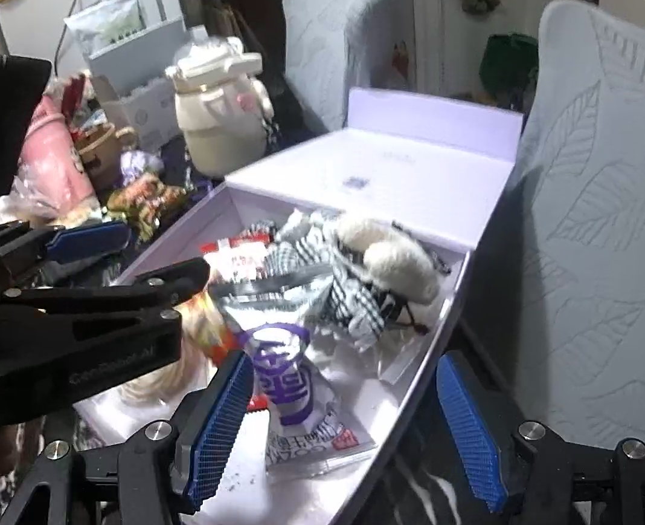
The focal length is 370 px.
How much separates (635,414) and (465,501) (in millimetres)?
274

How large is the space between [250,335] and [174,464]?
0.377 ft

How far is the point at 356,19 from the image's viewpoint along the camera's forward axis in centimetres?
35.9

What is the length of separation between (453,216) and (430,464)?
17.0cm

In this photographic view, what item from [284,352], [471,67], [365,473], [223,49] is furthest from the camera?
[471,67]

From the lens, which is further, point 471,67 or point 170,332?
point 471,67

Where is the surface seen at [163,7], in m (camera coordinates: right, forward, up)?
(-0.419, 0.728, 0.646)

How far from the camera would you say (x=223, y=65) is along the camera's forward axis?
1.141 feet

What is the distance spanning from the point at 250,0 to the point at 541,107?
3.569 m

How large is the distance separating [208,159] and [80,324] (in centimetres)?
34.3

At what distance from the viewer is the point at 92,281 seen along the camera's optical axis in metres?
0.350

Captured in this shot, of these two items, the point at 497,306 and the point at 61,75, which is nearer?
the point at 497,306

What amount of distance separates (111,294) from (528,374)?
455mm

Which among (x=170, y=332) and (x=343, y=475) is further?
(x=343, y=475)

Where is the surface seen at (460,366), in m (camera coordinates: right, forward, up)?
(0.042, 0.105, -0.032)

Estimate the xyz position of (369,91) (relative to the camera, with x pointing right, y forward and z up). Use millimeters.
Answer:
(58, 432, 215)

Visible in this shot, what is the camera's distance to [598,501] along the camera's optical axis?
57 millimetres

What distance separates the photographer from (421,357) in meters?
0.192

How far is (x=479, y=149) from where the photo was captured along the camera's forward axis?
0.386m

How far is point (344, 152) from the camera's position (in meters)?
0.377

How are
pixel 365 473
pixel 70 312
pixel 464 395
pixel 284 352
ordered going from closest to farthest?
pixel 464 395 → pixel 70 312 → pixel 365 473 → pixel 284 352

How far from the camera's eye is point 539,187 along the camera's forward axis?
1.283ft

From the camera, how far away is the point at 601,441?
11.96 inches
